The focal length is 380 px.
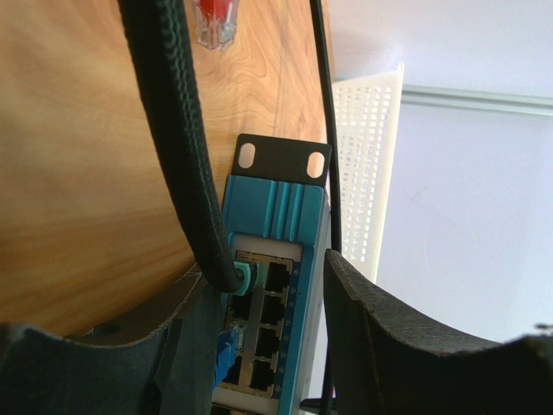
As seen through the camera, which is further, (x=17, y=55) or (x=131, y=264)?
(x=131, y=264)

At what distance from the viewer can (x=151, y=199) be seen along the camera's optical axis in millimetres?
103

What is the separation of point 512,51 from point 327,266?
24.54 inches

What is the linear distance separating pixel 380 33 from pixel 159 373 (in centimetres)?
63.6

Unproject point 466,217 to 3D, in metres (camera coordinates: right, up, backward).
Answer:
(0.381, -0.019, -0.744)

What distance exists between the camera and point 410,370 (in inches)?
1.94

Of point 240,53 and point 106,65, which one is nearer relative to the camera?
point 106,65

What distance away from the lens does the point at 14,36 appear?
2.16 inches

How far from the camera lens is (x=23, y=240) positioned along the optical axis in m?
0.062

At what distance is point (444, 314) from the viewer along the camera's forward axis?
73.6 cm

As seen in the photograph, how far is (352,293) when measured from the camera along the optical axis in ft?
0.317

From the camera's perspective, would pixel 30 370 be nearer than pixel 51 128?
Yes

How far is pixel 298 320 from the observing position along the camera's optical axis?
147 millimetres

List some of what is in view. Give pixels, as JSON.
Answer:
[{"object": "plug", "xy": [239, 277]}]

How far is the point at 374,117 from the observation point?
1.765 feet

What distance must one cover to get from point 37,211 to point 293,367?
11.2 centimetres

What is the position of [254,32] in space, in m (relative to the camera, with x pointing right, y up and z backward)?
(-0.010, 0.083, -0.177)

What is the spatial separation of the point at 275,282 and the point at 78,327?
8.2cm
